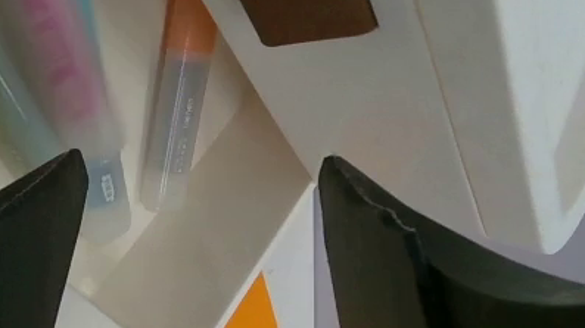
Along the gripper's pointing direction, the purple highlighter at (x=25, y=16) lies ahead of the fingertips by 7cm.
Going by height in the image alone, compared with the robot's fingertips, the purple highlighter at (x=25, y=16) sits higher.
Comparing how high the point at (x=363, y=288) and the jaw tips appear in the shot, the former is lower.
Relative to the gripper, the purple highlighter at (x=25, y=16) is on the left.
